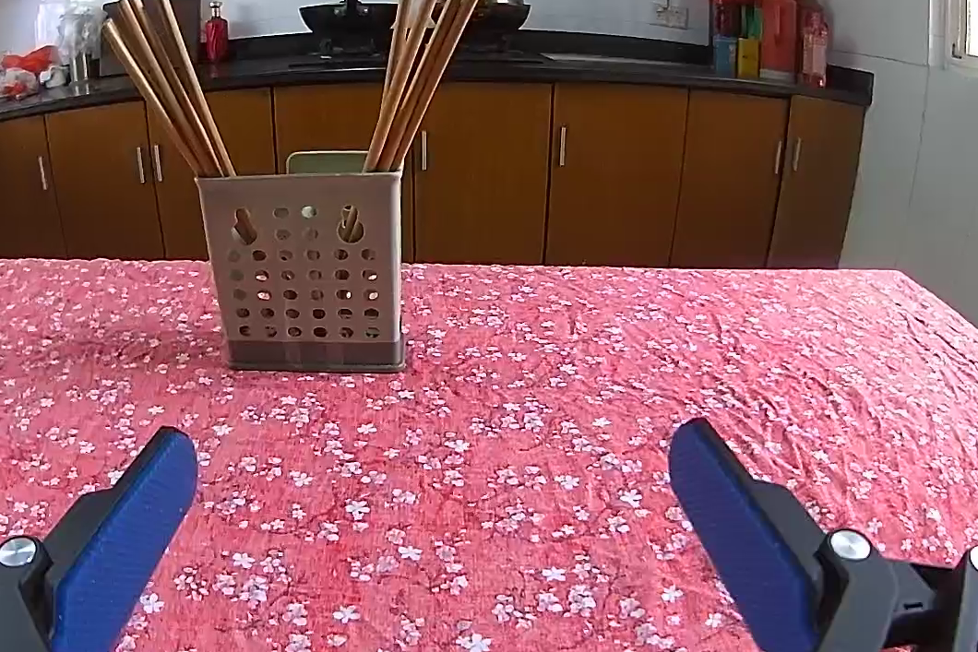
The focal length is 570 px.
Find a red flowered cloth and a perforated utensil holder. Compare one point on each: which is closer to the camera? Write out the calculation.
Red flowered cloth: pixel (437, 616), depth ≈ 22.2 cm
Perforated utensil holder: pixel (304, 245), depth ≈ 36.9 cm
Comparison: 22.2 < 36.9
Closer: red flowered cloth
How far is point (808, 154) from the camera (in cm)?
160.8
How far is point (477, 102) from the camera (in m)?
1.52
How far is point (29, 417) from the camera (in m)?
0.33
